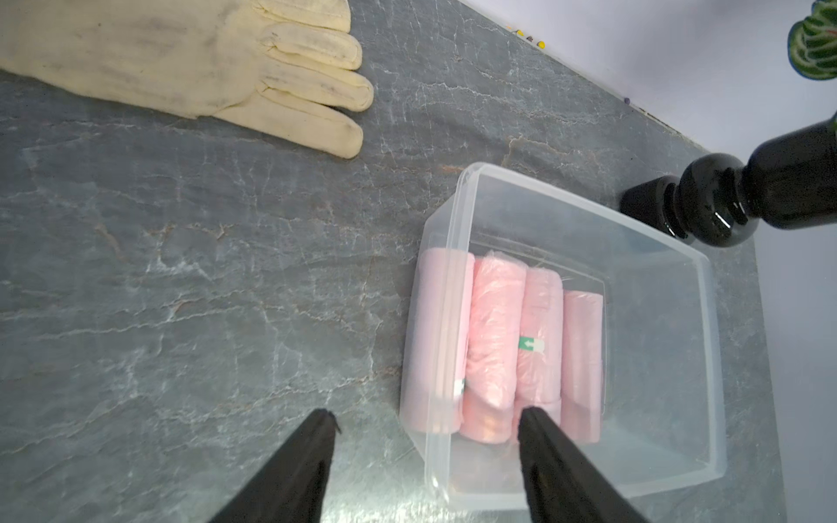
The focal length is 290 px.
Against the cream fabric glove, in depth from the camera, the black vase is farther.
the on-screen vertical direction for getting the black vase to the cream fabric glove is up
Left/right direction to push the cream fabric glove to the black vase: right.
